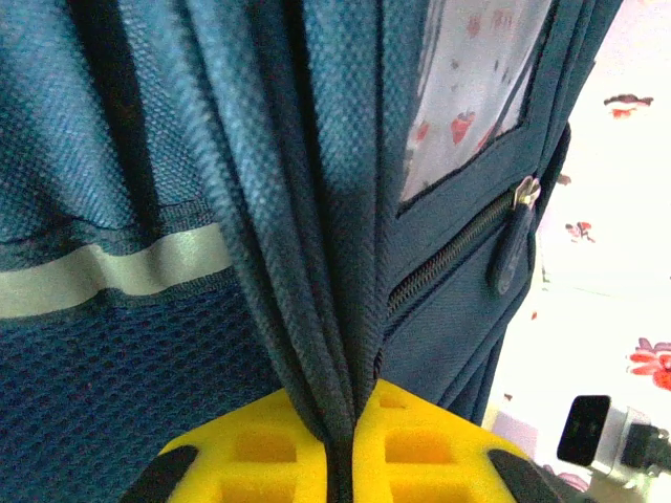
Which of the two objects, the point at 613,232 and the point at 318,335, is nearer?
the point at 318,335

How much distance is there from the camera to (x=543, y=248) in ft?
2.419

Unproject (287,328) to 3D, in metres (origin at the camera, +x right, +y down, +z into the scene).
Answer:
(-0.007, 0.012, 0.063)

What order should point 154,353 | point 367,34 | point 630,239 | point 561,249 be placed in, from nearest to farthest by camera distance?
1. point 367,34
2. point 154,353
3. point 630,239
4. point 561,249

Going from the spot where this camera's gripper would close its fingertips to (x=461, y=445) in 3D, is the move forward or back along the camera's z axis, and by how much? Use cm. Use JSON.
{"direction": "back", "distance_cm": 3.1}

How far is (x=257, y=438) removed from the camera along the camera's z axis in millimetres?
70

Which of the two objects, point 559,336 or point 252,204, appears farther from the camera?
point 559,336

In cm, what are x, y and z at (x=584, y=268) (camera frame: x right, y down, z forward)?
(44.8, 3.2, 73.5)

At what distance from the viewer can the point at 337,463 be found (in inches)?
2.77

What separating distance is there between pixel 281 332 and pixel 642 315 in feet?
2.861

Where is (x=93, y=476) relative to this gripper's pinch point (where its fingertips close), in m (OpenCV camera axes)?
(-0.059, 0.024, 0.002)

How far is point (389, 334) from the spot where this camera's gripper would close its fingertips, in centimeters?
6.2

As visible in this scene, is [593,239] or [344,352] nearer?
[344,352]

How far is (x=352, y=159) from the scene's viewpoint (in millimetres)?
62

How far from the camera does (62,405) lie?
9.5cm

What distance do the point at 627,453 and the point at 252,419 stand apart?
0.232 meters

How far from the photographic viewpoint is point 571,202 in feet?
1.961

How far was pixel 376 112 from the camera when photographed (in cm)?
6.1

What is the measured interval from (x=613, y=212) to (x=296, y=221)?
2.150 ft

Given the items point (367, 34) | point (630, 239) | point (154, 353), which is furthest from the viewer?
point (630, 239)

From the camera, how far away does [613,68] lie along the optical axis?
0.403 meters

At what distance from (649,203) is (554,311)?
1.057 ft

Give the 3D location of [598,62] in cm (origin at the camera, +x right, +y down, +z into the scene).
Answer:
(26.0, -18.7, 40.4)

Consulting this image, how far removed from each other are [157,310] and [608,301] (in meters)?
0.868

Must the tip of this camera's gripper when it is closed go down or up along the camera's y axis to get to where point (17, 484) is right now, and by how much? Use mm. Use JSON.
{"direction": "down", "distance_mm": 21}

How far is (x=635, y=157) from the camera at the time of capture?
0.481 m
